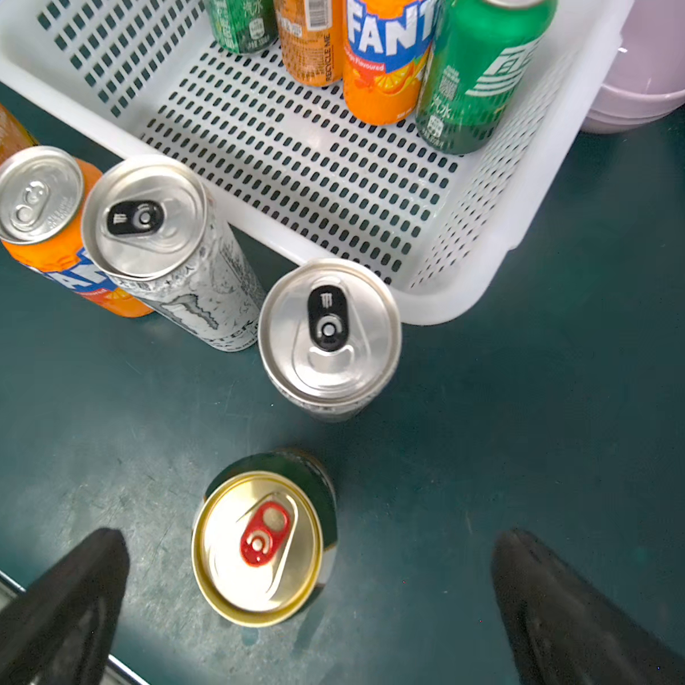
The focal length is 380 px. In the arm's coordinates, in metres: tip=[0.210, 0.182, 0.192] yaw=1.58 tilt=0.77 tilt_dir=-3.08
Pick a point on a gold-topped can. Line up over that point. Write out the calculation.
Gold-topped can: pixel (265, 522)
Going straight down, the gripper lands at: (310, 518)
Offset right in the picture ≈ -0.019 m
Offset up in the picture ≈ -0.002 m
Picture right, in the arm's axes = (cos(yaw), sin(yaw)) = (cos(1.58), sin(1.58)) = (-0.009, 1.000)
Picture up, in the arm's axes = (-sin(yaw), cos(yaw)) = (-1.000, -0.009)
Move = offset right × picture right + offset up × picture up = -0.019 × (-0.009, 1.000) + (-0.002) × (-1.000, -0.009) = (0.002, -0.019) m
Target = tip + move = (0.210, 0.182) + (0.002, -0.019) = (0.212, 0.163) m
Distance to move = √(0.002² + (-0.019)²) = 0.019 m
Lined up before the move (within 0.02 m)? 0.019 < 0.02, so yes
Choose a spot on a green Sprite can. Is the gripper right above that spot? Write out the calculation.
Green Sprite can: pixel (490, 32)
Going straight down, the gripper lands at: (310, 518)
Offset right in the picture ≈ 0.104 m
Offset up in the picture ≈ 0.243 m
Picture right, in the arm's axes = (cos(yaw), sin(yaw)) = (cos(1.58), sin(1.58)) = (-0.009, 1.000)
Picture up, in the arm's axes = (-sin(yaw), cos(yaw)) = (-1.000, -0.009)
Move = offset right × picture right + offset up × picture up = 0.104 × (-0.009, 1.000) + 0.243 × (-1.000, -0.009) = (-0.244, 0.102) m
Target = tip + move = (0.210, 0.182) + (-0.244, 0.102) = (-0.034, 0.284) m
Distance to move = √((-0.244)² + 0.102²) = 0.264 m
Lined up (within 0.02 m)? 0.264 ≥ 0.02, so no
